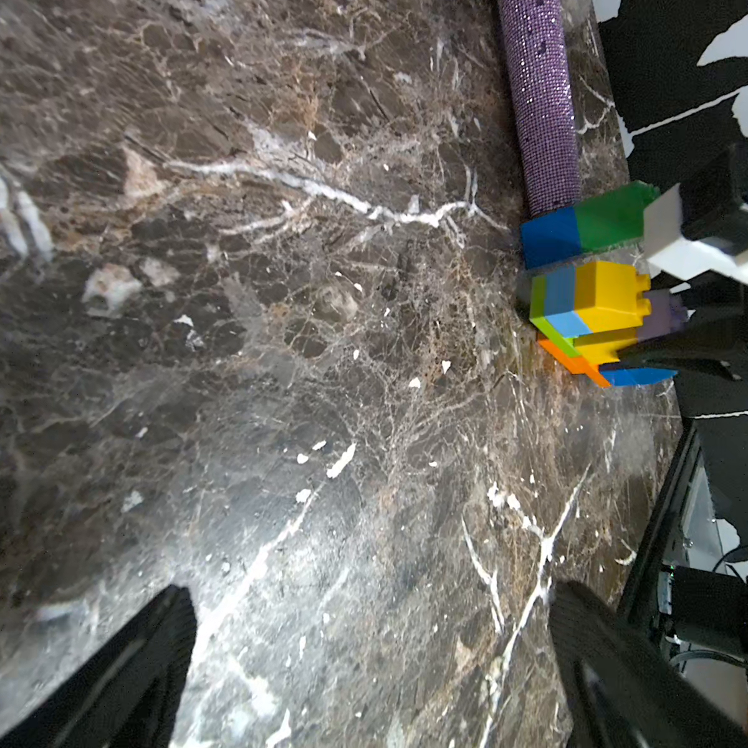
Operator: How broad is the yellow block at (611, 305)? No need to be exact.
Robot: Something like 4 centimeters.
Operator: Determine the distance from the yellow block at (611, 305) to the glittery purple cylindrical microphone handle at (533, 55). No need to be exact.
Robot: I get 18 centimeters.
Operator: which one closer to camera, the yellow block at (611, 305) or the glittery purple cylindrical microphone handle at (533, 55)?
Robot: Should be the yellow block.
